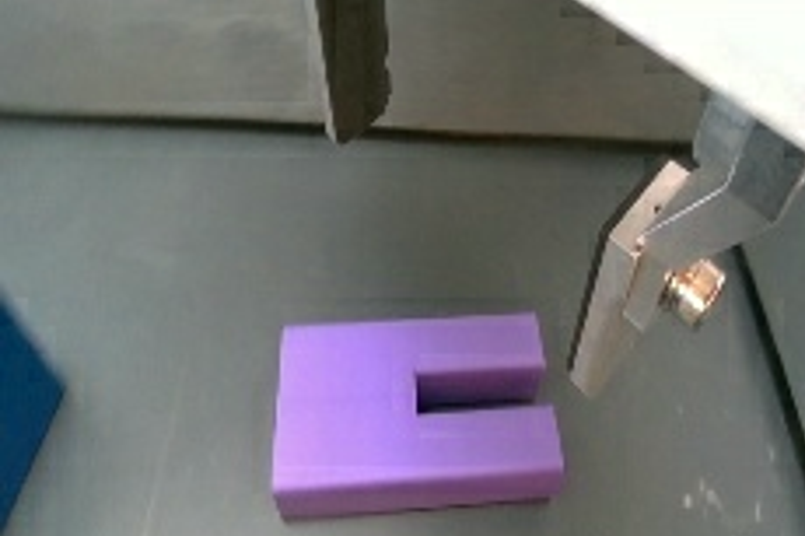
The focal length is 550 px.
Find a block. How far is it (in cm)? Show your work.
Position in the image: (404, 415)
Edge pixels: (277, 423), (549, 406)
Apparent size = √((549 - 277)² + (423 - 406)²) = 273 px
True size ≈ 9.8 cm
Depth = focal length × true size / apparent size = 550 × 9.8 / 273 = 19.7 cm
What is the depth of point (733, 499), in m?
0.209
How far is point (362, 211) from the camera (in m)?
0.270
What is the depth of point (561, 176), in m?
0.288
